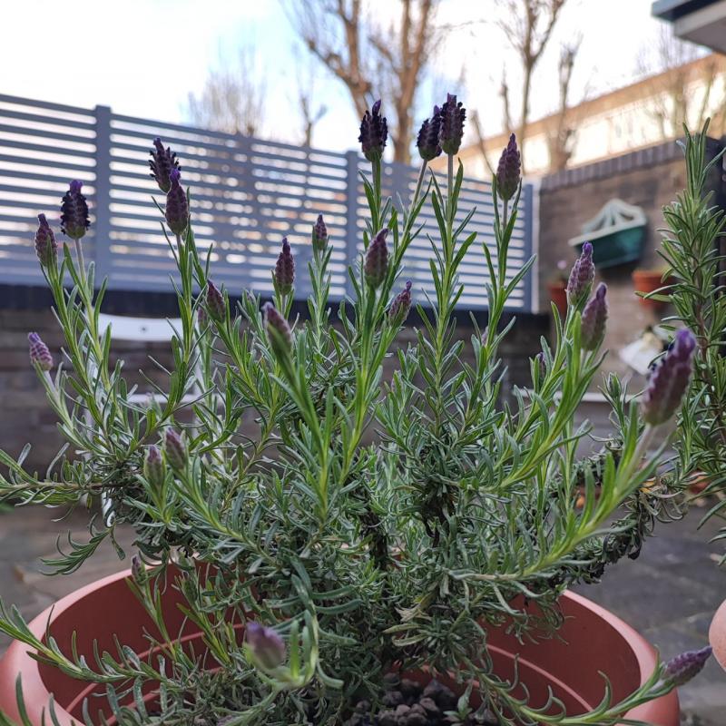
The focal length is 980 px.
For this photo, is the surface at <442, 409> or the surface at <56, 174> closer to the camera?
The surface at <442, 409>.
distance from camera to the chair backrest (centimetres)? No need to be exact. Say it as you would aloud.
Three hundred ninety-eight centimetres.
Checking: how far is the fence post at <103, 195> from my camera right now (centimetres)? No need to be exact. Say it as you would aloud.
Four hundred fifty-one centimetres.
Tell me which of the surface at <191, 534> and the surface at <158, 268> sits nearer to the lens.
The surface at <191, 534>.
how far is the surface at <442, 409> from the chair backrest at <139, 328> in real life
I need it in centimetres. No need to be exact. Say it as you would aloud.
Two hundred twenty-one centimetres.
